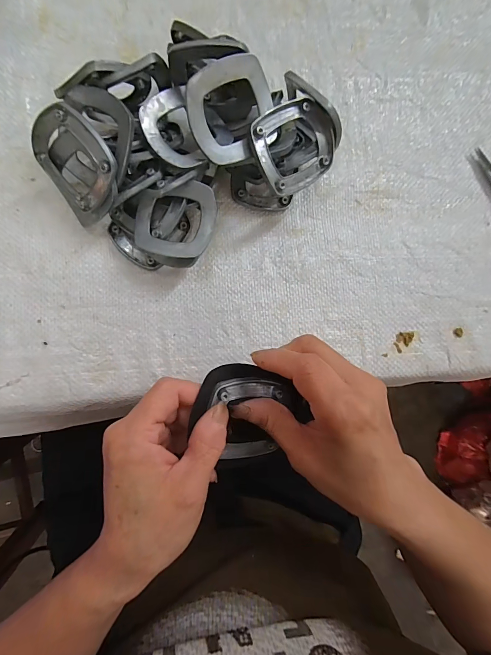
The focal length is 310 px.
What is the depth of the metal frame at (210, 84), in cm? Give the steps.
Edges: (229, 56), (229, 165)
Actual span ≈ 7.4 cm
Apparent span = 165 - 56 = 109 px
Depth = focal length × actual span / apparent span = 310 × 7.4 / 109 = 21.0 cm
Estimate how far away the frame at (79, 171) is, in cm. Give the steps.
Edges: (41, 112), (109, 209)
Actual span ≈ 8.6 cm
Apparent span = √((109 - 41)² + (209 - 112)²) = 118 px
Depth = focal length × actual span / apparent span = 310 × 8.6 / 118 = 22.6 cm
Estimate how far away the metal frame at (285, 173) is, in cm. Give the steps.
Edges: (258, 165), (332, 124)
Actual span ≈ 6.1 cm
Apparent span = √((332 - 258)² + (165 - 124)²) = 85 px
Depth = focal length × actual span / apparent span = 310 × 6.1 / 85 = 22.2 cm
